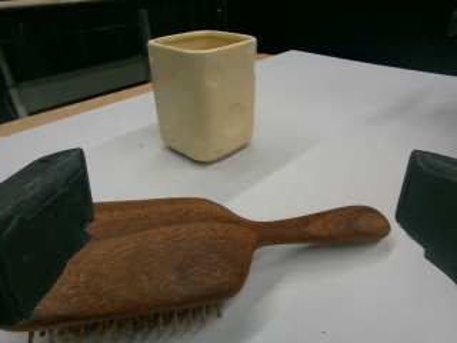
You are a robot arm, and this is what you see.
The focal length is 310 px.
Between the cup at (204,92) and the hairbrush at (192,257), the distance is 15.1 cm.
To fit around the cup, the fingers should spread 9.8 cm.
The estimate for the length of the cup is 14.1 cm.
Measured from the camera, the cup is 26.4 cm away.
